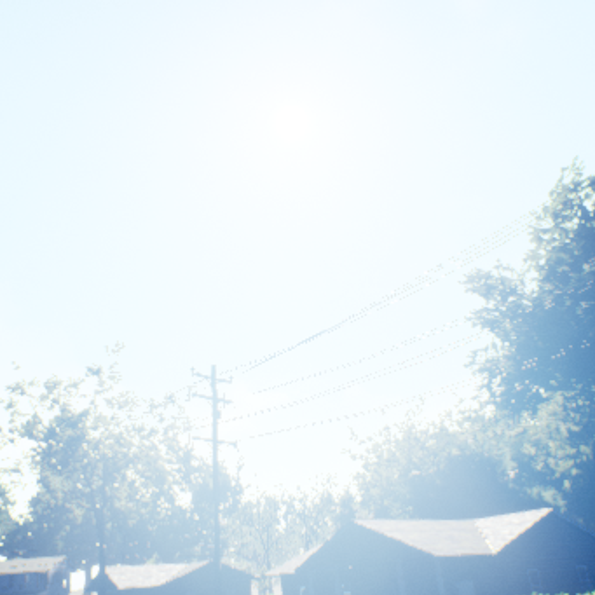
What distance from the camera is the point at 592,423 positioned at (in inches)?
2509

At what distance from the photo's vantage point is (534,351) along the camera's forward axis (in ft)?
169

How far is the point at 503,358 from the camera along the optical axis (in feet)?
186

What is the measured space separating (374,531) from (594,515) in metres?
52.1

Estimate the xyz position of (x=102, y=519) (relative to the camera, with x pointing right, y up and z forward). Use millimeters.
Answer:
(-17545, -20074, 48354)

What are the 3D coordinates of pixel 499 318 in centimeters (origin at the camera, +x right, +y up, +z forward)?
(1873, -225, 5238)

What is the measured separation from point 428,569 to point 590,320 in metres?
26.3

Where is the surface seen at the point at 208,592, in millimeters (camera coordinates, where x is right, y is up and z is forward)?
(-9854, -32757, 59291)

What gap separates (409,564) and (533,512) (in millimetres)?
8023

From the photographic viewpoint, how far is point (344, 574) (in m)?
37.4

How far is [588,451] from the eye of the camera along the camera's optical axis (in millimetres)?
53922

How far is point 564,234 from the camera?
47.9 meters

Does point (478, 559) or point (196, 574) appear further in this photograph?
point (196, 574)

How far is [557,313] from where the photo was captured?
152ft

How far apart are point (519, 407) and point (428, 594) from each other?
26845 mm

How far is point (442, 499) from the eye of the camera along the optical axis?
6257cm

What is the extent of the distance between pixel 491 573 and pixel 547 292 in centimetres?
3167

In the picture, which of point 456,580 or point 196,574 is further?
point 196,574

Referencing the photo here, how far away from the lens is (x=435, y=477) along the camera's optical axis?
6298 centimetres

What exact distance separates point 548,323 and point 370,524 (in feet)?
105
